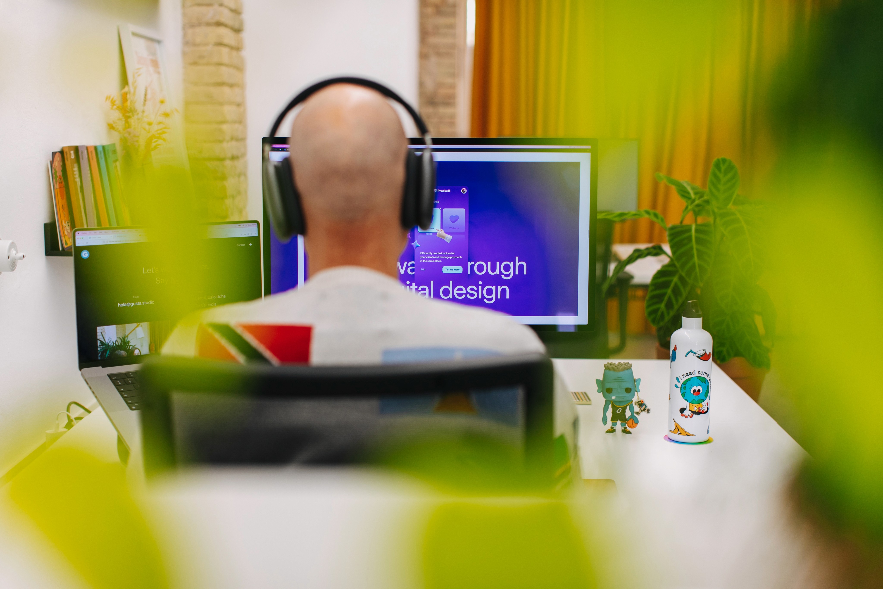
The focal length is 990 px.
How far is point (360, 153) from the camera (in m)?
1.224
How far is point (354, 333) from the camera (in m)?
1.120
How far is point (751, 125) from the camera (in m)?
0.695
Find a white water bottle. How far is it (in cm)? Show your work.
Pixel: (690, 378)
Edge pixels: (688, 442), (693, 300)
Apparent size = √((693 - 688)² + (442 - 300)²) = 142 px
Physical size ≈ 22.2 cm
Distance from the camera = focal length × physical size / apparent size = 990 × 22.2 / 142 = 154.8 cm
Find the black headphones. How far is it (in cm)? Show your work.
Pixel: (288, 187)
Edge pixels: (265, 180), (434, 162)
Apparent size = √((434 - 265)² + (180 - 162)²) = 170 px
Physical size ≈ 22.1 cm
Distance from the camera = focal length × physical size / apparent size = 990 × 22.1 / 170 = 128.7 cm
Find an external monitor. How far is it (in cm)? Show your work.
Pixel: (493, 233)
Edge pixels: (266, 241), (594, 228)
Apparent size = √((594 - 266)² + (241 - 228)²) = 328 px
Physical size ≈ 61.7 cm
Distance from the camera = focal length × physical size / apparent size = 990 × 61.7 / 328 = 186.2 cm
